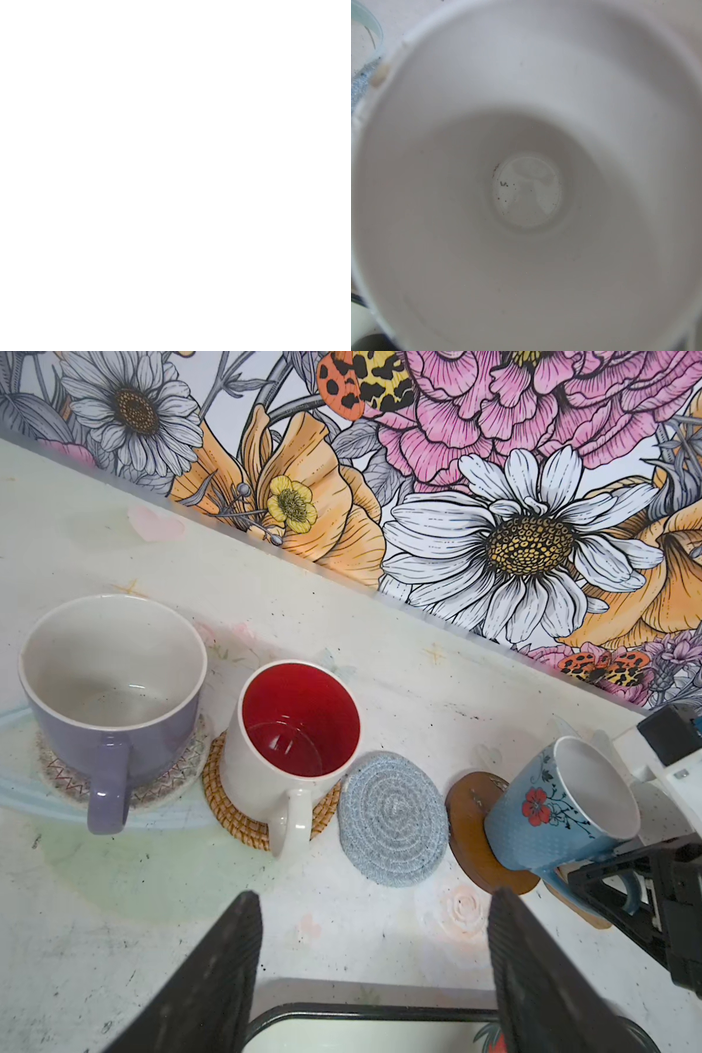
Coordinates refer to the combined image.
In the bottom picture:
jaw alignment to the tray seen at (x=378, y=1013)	Right by 2 millimetres, then down by 191 millimetres.
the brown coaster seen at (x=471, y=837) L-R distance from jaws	Right by 88 millimetres.
